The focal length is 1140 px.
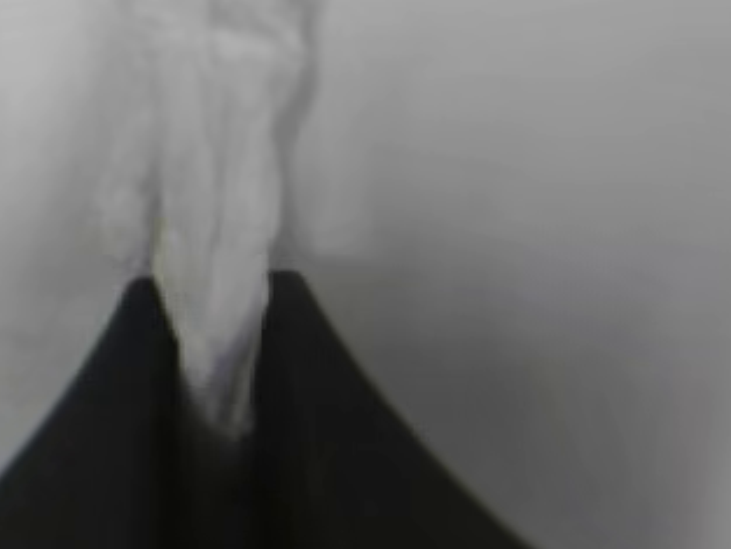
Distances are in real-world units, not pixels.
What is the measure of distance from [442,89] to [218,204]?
2.7cm

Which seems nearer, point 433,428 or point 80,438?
point 80,438

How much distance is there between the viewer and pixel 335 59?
119 mm

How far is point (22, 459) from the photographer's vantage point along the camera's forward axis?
0.279 feet

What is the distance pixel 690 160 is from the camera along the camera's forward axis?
127 mm

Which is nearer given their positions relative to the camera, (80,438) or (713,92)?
(80,438)

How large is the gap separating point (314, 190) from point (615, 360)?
1.49 inches

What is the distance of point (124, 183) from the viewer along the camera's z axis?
118 millimetres

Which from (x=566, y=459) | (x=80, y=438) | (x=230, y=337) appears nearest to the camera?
(x=80, y=438)

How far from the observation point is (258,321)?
0.110 metres

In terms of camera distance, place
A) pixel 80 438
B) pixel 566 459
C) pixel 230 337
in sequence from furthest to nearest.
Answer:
pixel 566 459 > pixel 230 337 > pixel 80 438

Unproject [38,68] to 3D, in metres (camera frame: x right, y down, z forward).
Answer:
(-0.034, -0.021, 0.115)

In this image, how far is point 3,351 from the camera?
0.122 m

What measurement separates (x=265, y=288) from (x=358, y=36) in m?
0.028

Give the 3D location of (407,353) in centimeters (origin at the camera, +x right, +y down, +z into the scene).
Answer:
(0.4, 0.8, 12.7)

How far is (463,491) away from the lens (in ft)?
0.278

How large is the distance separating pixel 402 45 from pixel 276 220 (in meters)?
0.023

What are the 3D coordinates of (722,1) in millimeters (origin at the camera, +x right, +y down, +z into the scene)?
(37, -29, 124)

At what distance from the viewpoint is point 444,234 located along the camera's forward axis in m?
0.125

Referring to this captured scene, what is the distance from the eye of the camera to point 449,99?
0.400ft

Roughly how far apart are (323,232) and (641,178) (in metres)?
0.034

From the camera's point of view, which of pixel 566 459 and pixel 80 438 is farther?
pixel 566 459
